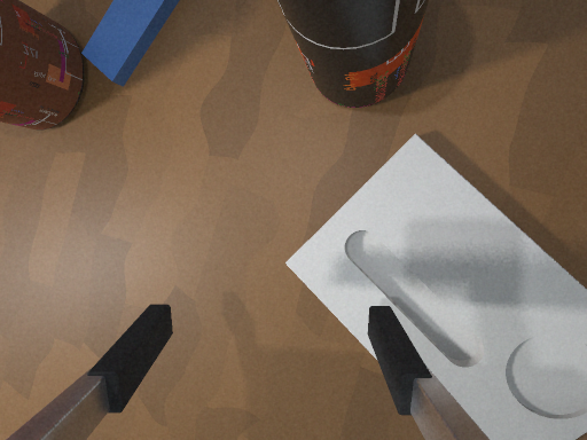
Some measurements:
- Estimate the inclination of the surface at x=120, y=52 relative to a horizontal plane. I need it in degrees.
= 0
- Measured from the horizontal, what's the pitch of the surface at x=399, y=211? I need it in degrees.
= 0
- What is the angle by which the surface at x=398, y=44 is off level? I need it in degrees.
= 90
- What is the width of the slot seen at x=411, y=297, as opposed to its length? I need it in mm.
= 19
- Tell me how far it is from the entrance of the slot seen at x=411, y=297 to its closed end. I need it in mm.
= 7
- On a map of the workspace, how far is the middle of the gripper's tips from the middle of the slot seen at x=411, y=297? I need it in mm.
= 63
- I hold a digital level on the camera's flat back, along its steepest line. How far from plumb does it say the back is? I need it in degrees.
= 76
